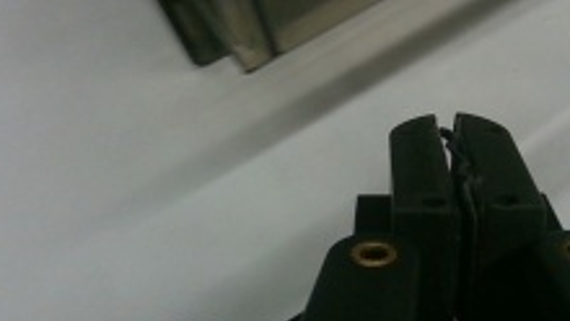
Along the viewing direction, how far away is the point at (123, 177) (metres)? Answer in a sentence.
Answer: The point at (123, 177) appears at a camera distance of 0.200 m.
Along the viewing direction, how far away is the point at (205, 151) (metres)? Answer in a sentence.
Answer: The point at (205, 151) appears at a camera distance of 0.198 m.
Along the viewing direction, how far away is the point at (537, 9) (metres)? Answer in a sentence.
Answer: The point at (537, 9) appears at a camera distance of 0.198 m.
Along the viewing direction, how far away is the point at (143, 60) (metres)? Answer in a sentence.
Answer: The point at (143, 60) appears at a camera distance of 0.224 m.
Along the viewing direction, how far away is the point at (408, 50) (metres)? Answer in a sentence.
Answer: The point at (408, 50) appears at a camera distance of 0.201 m.
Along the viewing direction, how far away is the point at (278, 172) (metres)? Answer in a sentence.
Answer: The point at (278, 172) appears at a camera distance of 0.188 m.
